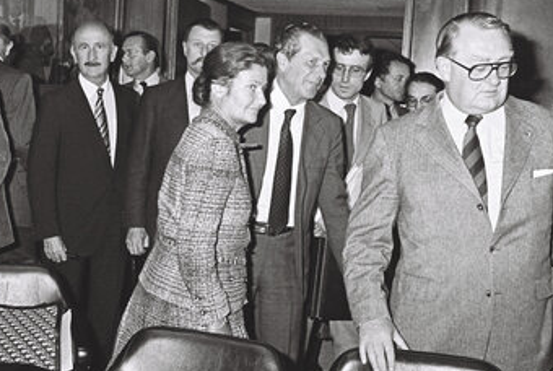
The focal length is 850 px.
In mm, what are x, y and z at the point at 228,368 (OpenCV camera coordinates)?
(-127, 474, 2202)

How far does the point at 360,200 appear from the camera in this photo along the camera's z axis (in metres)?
2.49

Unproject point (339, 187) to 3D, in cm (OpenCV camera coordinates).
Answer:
(26, 1, 361)

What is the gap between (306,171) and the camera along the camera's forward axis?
137 inches

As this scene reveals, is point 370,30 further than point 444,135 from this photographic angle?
Yes

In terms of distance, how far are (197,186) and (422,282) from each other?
29.0 inches

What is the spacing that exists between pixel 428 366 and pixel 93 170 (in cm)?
234

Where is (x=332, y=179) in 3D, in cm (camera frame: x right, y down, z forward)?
(23, -2, 358)

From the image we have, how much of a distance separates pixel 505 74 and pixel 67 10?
3.93 metres

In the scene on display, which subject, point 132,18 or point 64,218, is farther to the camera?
point 132,18

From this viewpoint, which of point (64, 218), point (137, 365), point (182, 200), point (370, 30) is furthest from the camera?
point (370, 30)

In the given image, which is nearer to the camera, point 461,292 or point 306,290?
point 461,292

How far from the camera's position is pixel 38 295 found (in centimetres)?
262

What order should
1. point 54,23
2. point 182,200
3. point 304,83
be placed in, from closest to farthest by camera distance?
1. point 182,200
2. point 304,83
3. point 54,23

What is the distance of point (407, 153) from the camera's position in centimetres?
244

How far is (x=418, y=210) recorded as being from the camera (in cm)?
243

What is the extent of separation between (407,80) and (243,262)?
278 centimetres

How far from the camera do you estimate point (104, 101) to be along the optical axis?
13.8ft

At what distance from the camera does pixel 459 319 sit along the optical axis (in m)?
2.43

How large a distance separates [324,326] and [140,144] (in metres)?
1.32

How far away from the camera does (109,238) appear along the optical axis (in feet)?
13.5

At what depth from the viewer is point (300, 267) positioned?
11.5 feet

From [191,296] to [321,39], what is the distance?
4.13 feet
